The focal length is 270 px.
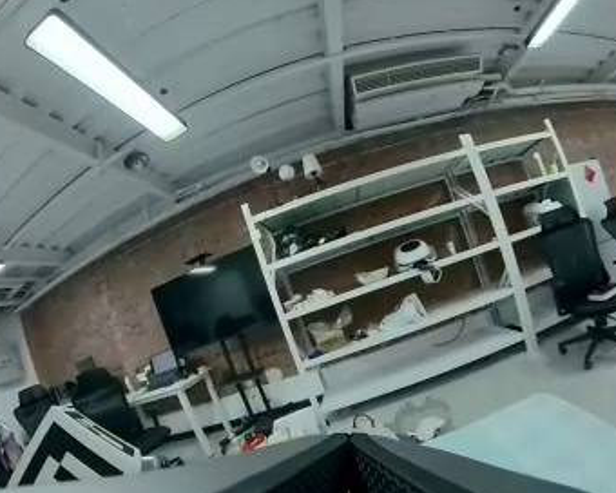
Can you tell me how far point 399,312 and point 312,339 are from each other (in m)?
0.967

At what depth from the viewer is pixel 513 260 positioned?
1906 millimetres

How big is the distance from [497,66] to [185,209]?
3.798 meters

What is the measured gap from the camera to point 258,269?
2459 mm

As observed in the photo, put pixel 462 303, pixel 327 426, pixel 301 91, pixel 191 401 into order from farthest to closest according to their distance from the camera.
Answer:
pixel 191 401, pixel 301 91, pixel 462 303, pixel 327 426

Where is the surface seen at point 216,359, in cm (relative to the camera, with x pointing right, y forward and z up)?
(-101.6, 275.3, -117.4)

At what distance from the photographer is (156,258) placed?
3.139 m

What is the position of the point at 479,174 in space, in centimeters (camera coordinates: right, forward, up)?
(141.2, 206.5, 66.5)

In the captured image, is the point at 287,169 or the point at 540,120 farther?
the point at 540,120

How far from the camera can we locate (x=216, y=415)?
2661 millimetres

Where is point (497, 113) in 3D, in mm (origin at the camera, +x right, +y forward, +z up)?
(2159, 2754, 1710)

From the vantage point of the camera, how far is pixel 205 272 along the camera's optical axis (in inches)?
99.40

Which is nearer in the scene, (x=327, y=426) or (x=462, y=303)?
(x=327, y=426)

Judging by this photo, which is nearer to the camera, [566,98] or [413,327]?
[413,327]

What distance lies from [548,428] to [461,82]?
292.1cm

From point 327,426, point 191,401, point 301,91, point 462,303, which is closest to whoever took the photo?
point 327,426

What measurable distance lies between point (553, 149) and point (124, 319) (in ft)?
17.840

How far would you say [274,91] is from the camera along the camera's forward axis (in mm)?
2385

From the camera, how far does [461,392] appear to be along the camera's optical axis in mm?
1678

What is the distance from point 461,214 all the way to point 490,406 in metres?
1.911

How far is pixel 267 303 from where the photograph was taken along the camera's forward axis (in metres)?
2.419

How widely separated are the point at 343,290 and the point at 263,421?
1.540m

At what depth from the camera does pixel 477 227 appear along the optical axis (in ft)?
8.308
